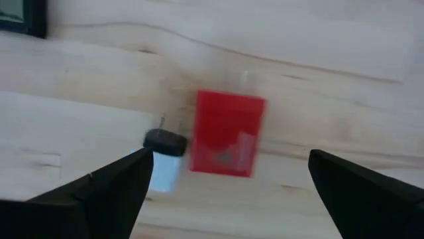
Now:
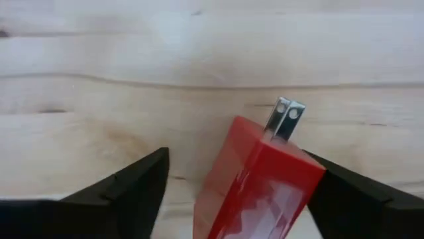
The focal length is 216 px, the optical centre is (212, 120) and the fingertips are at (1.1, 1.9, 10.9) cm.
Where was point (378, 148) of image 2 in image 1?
[363, 123]
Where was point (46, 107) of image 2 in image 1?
[143, 48]
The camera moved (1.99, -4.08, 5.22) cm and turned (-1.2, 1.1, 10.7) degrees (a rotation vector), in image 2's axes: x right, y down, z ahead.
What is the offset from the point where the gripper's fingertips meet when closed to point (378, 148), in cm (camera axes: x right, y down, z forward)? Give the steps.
In image 1: (363, 123)
Lens distortion: small
With the camera's turn undone = (363, 123) rotated by (1.2, -1.1, -10.7) degrees = (355, 91)
Parallax in y = 91 - 148 = -57 px
Pixels from centre = 91 - 120 = -29 px
Depth = (focal length * move down - pixels from centre * move ahead) / parallax = (216 * (-4.08) - (-29) * 5.22) / (-57) = (-881.28 - (-151.38)) / (-57) = -729.9 / (-57) = 12.8 cm
Right of the camera ≈ 10.0 cm
Down from the camera ≈ 1.7 cm
From the fingertips = (right, down, depth) - fingertips = (10.0, 1.7, 12.8) - (1.1, 1.9, 10.9) = (8.9, -0.2, 1.9) cm
Between the fingers? no
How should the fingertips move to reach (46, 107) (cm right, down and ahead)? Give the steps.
In image 1: (143, 48)
Lens distortion: small
With the camera's turn undone = (143, 48) rotated by (1.2, -1.1, -10.7) degrees = (125, 57)
Parallax in x = 125 - 46 = 79 px
Pixels from centre = 125 - 212 = -87 px
Depth = (focal length * move right - pixels from centre * move ahead) / parallax = (216 * 1.99 - (-87) * 5.22) / 79 = (429.84 - (-454.14)) / 79 = 883.98 / 79 = 11.2 cm
Right of the camera = (x - centre x) * depth / focal length = (46 - 212) * 11.2 / 216 = -8.6 cm
Down from the camera = (y - centre y) * depth / focal length = (107 - 120) * 11.2 / 216 = -0.7 cm
From the fingertips = (right, down, depth) - fingertips = (-8.6, -0.7, 11.2) - (1.1, 1.9, 10.9) = (-9.7, -2.6, 0.3) cm
Between the fingers? no
